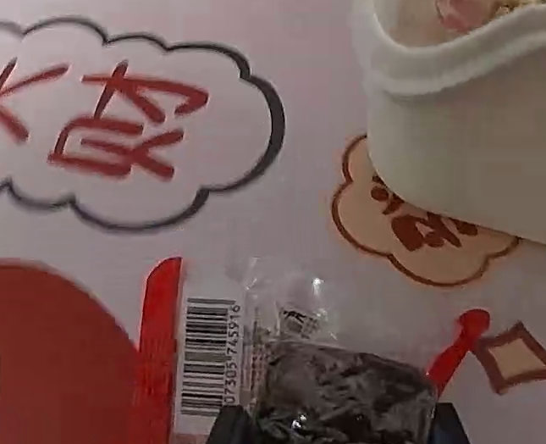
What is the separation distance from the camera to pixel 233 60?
152mm

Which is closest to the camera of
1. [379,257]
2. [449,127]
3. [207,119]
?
[449,127]

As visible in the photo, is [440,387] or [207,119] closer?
[440,387]

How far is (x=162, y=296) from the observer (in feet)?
0.40

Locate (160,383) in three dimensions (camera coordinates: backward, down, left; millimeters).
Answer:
(-114, 36, 26)

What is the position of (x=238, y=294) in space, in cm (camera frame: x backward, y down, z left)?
(-12.1, 1.7, 0.8)

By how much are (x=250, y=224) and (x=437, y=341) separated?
0.173ft

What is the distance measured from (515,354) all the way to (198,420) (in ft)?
0.25

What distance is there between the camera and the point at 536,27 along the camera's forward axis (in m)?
0.08

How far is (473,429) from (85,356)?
93 millimetres

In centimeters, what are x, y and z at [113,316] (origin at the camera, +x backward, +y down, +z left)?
(-12.1, 2.2, 3.9)

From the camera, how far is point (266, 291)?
0.12 meters

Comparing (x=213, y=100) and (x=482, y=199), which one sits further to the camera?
(x=213, y=100)

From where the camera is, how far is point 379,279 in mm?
120

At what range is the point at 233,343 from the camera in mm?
116

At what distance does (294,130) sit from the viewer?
140 mm

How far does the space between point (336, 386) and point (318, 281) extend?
0.03 meters

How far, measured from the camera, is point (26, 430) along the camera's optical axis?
0.363ft

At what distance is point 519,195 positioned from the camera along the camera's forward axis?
0.361ft

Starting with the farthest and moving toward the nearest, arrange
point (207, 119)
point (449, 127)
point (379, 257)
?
point (207, 119) → point (379, 257) → point (449, 127)

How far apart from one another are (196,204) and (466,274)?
2.72 inches

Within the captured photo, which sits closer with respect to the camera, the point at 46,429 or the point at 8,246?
the point at 46,429

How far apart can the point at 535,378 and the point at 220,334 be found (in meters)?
0.07
